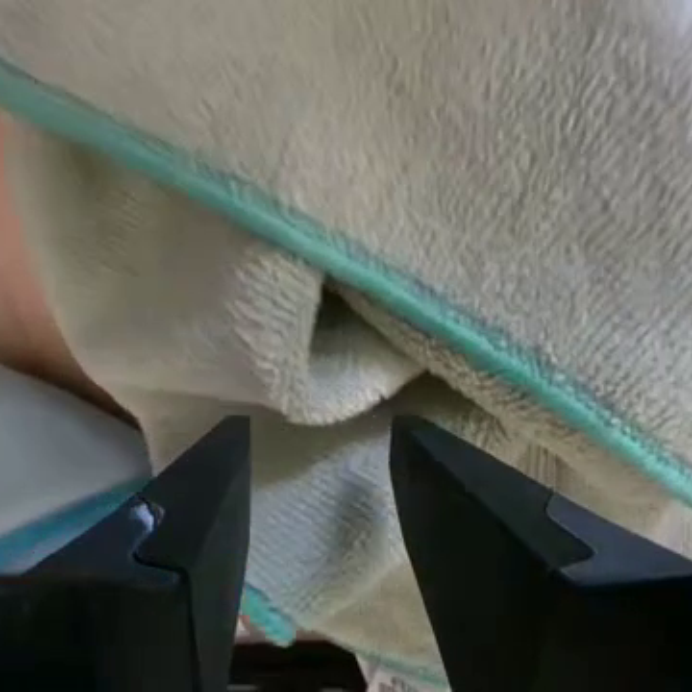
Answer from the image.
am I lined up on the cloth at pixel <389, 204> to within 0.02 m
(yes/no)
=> No
